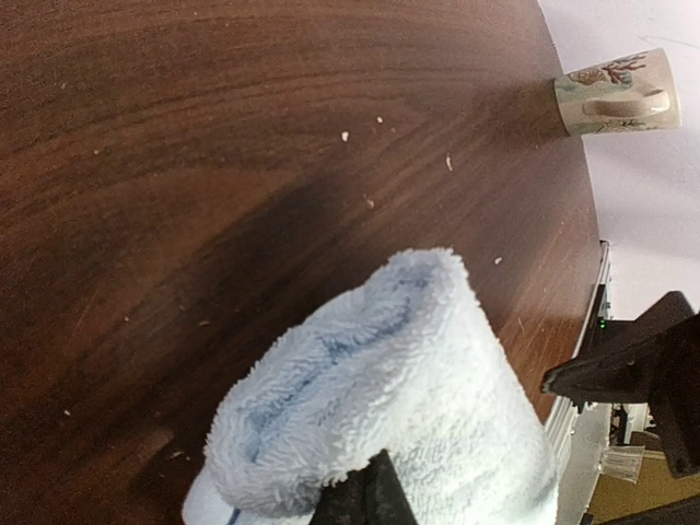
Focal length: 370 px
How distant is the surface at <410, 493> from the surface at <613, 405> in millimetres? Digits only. 931
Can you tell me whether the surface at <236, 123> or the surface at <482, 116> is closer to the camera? surface at <236, 123>
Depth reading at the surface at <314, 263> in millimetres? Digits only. 113
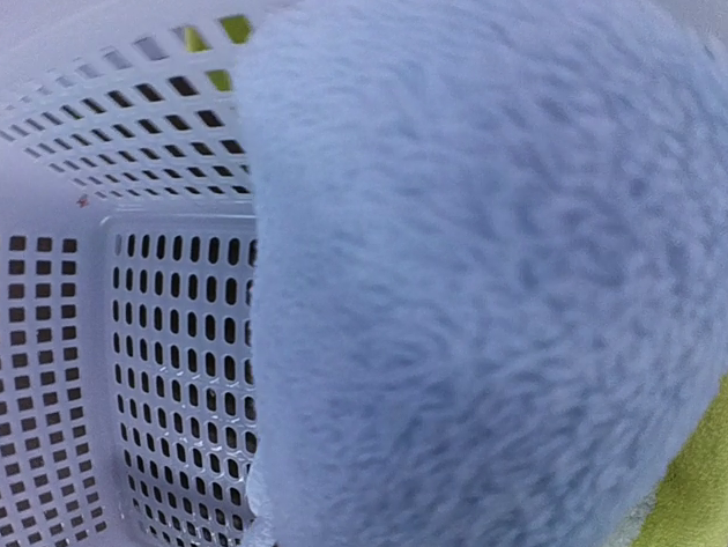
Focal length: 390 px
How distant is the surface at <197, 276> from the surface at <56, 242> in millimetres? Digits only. 69
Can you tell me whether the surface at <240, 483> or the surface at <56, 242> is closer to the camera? surface at <56, 242>
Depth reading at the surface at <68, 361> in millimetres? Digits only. 146
